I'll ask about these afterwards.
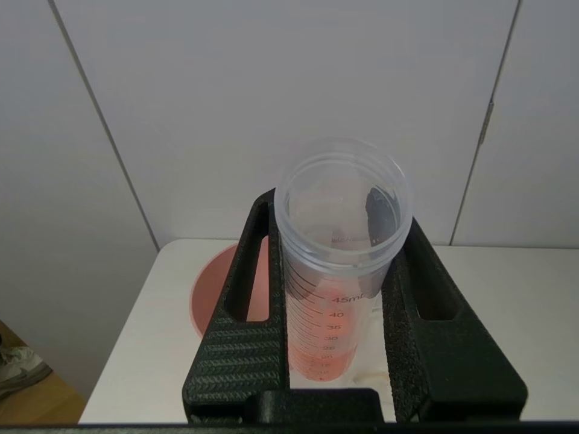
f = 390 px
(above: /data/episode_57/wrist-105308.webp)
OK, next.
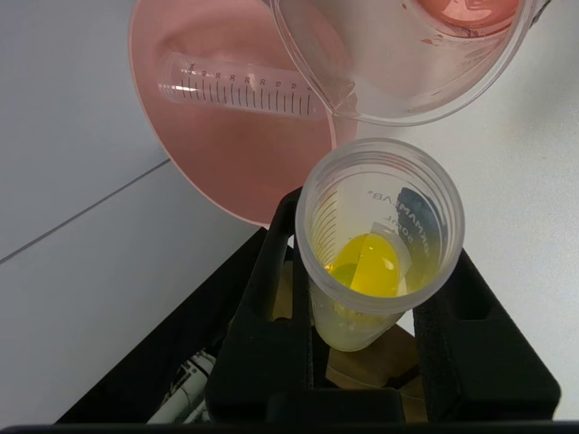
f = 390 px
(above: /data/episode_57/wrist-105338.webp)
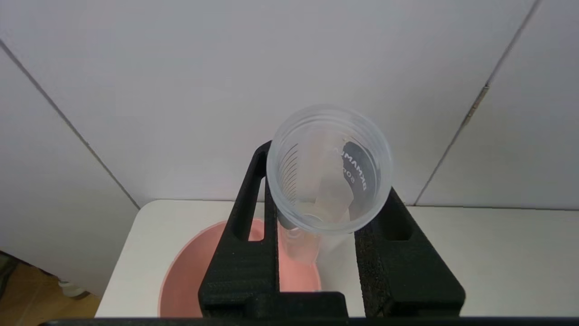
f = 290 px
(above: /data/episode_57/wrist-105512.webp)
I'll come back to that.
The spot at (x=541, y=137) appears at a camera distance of 0.293 metres.
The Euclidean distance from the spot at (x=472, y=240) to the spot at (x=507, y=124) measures 0.162 metres.
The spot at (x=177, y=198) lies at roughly 0.413 metres from the camera.
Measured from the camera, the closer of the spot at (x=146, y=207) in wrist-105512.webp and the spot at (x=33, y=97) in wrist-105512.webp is the spot at (x=33, y=97) in wrist-105512.webp.
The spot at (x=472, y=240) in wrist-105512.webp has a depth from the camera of 0.367 metres.
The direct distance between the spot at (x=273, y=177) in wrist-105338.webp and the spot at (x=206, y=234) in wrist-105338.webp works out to 0.405 metres.
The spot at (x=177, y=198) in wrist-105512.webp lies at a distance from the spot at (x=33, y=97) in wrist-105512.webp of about 0.199 metres.
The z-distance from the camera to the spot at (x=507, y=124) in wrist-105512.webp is 0.282 metres.
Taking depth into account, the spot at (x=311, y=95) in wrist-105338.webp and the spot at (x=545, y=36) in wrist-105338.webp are 0.124 metres apart.
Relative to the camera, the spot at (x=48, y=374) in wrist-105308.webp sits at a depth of 1.238 metres.
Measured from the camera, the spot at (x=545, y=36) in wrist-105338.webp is 0.173 metres away.
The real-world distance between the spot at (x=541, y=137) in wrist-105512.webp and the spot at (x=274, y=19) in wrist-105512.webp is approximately 0.291 metres.
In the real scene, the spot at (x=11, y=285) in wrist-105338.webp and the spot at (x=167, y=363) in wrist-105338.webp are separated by 0.535 metres, point to point.
